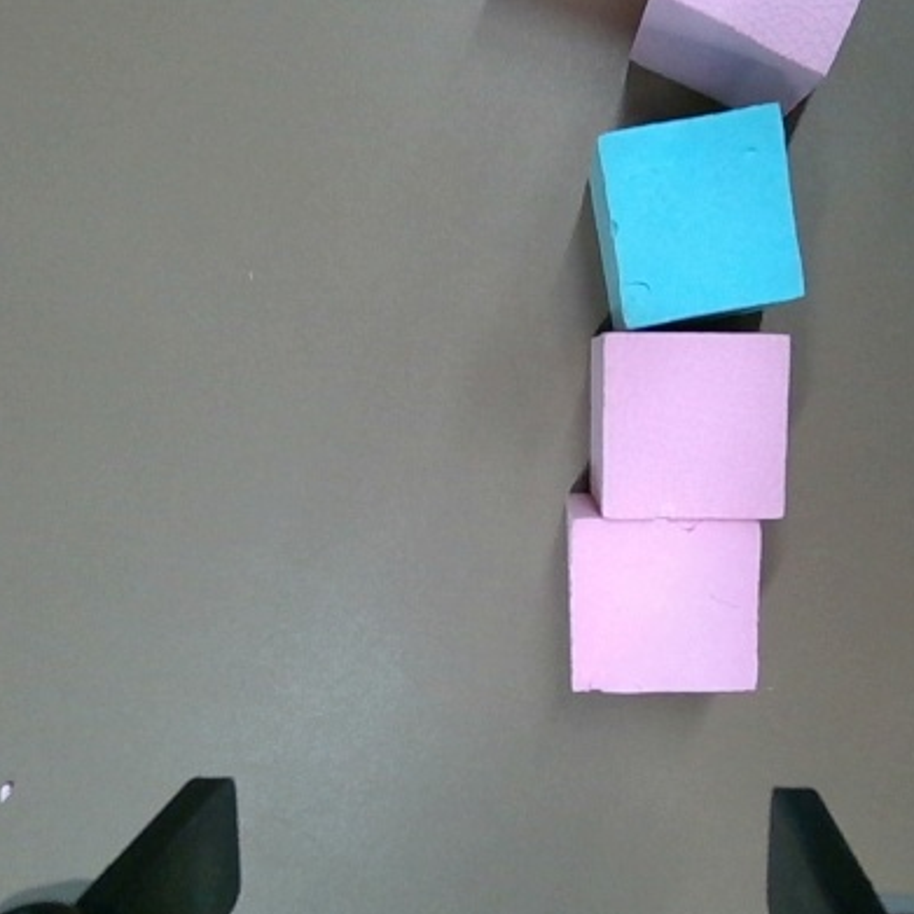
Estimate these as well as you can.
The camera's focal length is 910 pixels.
Is the lilac-pink block seen at (665, 592) less than 0.03 m in width? (yes/no)
No.
Picture the camera frozen in place: which way must the light blue foam cube seen at (690, 195) move to reach the horizontal centre of the image?
Left.
From this view, does the pink block seen at (686, 405) appear wider than 0.029 m? (yes/no)
Yes.
